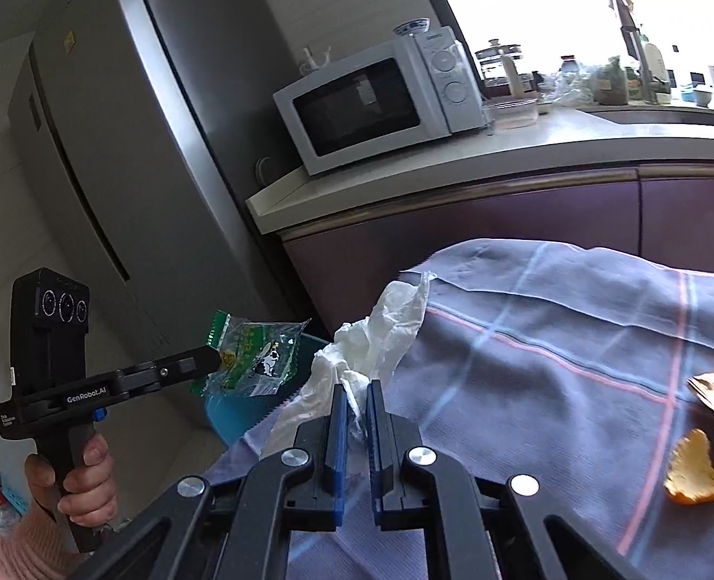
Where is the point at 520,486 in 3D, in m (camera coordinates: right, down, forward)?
(0.039, 0.046, 0.062)

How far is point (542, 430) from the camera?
0.173 metres

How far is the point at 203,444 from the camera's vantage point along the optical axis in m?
1.302

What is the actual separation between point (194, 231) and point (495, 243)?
0.573 meters

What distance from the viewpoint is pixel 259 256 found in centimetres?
70.2

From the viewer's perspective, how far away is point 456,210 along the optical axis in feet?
1.745

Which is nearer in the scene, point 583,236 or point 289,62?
point 583,236

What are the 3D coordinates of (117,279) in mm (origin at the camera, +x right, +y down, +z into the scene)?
(-744, -47, 841)

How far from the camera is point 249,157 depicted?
701 mm

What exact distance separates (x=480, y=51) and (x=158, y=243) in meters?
0.999

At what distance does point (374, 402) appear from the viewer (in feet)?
0.340

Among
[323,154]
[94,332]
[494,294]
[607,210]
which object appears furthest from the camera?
[94,332]

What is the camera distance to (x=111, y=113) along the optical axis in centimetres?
51.0

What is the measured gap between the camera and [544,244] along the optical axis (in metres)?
0.313

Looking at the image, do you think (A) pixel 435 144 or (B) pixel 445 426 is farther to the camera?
(A) pixel 435 144

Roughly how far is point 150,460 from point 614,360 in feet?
5.385

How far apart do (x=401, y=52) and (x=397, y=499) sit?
71.7 cm

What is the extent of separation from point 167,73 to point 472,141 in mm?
628

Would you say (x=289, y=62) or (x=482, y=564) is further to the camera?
(x=289, y=62)

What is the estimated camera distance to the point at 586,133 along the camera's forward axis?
416 millimetres

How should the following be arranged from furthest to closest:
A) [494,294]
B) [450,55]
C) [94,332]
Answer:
[94,332], [450,55], [494,294]

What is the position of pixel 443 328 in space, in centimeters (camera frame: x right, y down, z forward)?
(7.3, 3.2, 27.4)

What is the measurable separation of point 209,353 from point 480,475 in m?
0.186
